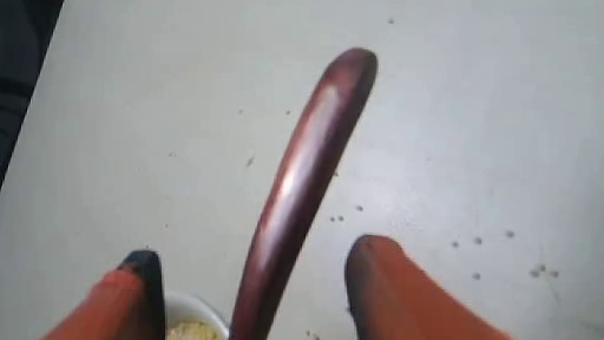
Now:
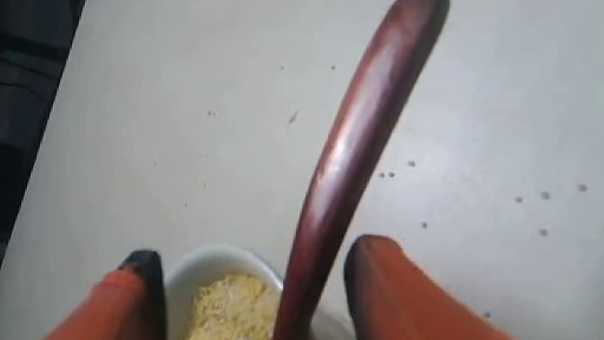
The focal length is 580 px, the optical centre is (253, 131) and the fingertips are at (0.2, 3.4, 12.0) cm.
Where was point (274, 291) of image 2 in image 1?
[222, 338]
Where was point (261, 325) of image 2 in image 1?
out of view
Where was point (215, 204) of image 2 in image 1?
[175, 248]
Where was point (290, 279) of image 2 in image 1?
[236, 323]
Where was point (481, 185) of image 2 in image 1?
[422, 230]
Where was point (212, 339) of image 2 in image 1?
out of view
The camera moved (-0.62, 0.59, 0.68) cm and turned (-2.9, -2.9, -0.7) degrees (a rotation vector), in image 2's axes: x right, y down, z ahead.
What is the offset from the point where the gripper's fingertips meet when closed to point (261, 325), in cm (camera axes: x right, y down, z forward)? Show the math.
Match in image 1: out of view, so can't triangulate
Depth ~ 16.3 cm
Right of the camera = (x - centre x) * depth / focal length = (261 - 253) * 16.3 / 580 = 0.2 cm
Down from the camera = (y - centre y) * depth / focal length = (325 - 131) * 16.3 / 580 = 5.5 cm
Offset = (right, down, depth) - fingertips = (0.2, 5.5, 16.3) - (0.2, 3.4, 12.0) = (0.0, 2.1, 4.3) cm
Would the fingertips close on that exact spot? no
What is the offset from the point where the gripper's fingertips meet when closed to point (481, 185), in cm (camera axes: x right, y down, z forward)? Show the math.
Match in image 1: (422, 230)
Lens distortion: small
With the camera's turn undone = (422, 230) rotated by (2.9, 2.9, 0.7) degrees = (452, 204)
Shift in x = 452 - 481 = -29 px
Pixels from centre = 452 - 253 = 199 px
Depth = (focal length * move right - pixels from centre * move ahead) / shift = (580 * (-0.62) - 199 * 0.68) / (-29) = (-359.6 - 135.32) / (-29) = -494.92 / (-29) = 17.1 cm
Right of the camera = (x - centre x) * depth / focal length = (481 - 253) * 17.1 / 580 = 6.7 cm
Down from the camera = (y - centre y) * depth / focal length = (185 - 131) * 17.1 / 580 = 1.6 cm
Offset = (right, down, depth) - fingertips = (6.7, 1.6, 17.1) - (0.2, 3.4, 12.0) = (6.5, -1.8, 5.1) cm
Would the fingertips close on that exact spot? no
